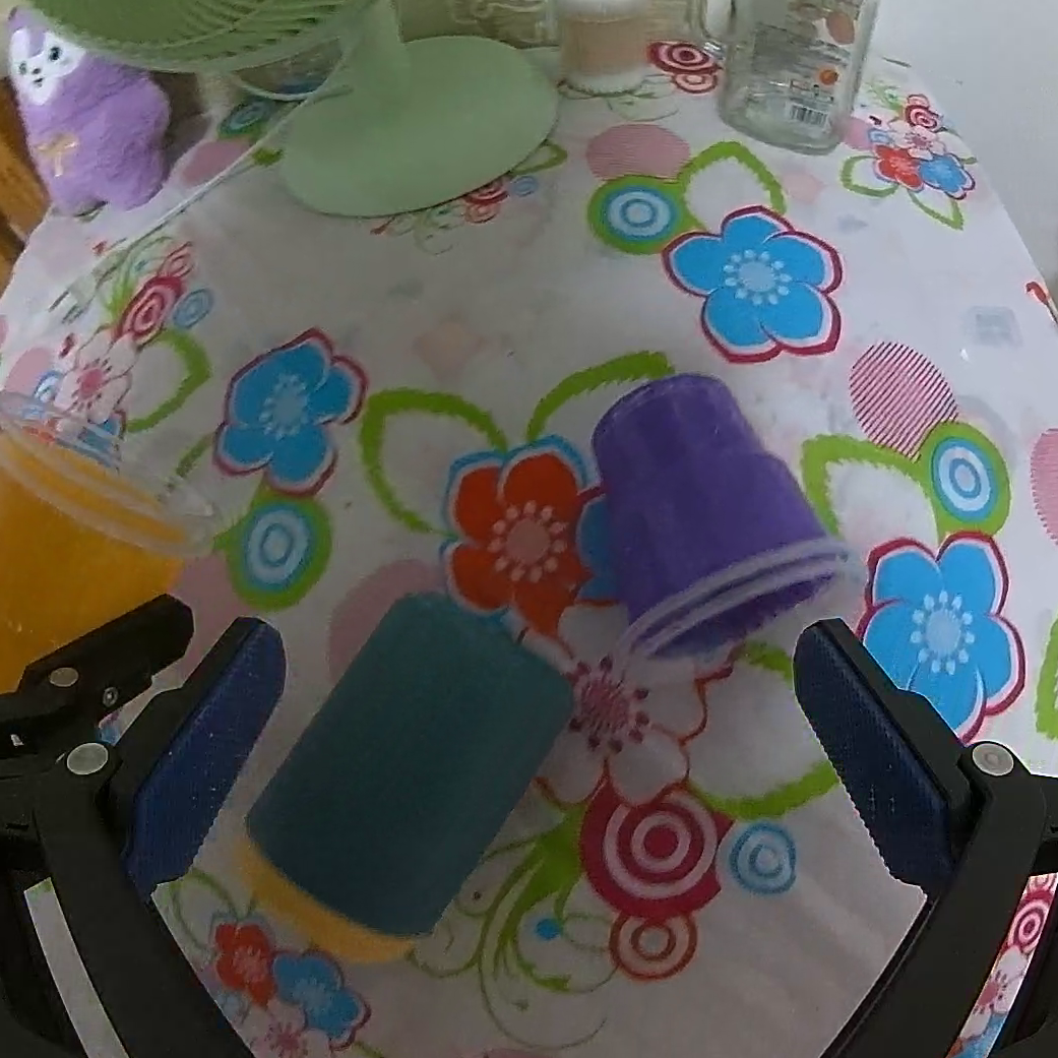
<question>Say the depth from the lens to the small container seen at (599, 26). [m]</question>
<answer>Approximately 0.302m</answer>
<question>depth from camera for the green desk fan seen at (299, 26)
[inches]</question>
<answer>Approximately 8.0in</answer>
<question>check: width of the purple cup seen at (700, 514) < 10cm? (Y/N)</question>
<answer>Y</answer>
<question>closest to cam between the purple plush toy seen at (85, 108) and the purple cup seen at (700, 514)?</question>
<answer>The purple cup</answer>
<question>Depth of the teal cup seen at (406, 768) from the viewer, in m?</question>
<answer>Approximately 0.150m</answer>
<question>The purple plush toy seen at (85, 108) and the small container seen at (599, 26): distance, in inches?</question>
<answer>Approximately 13.4in</answer>
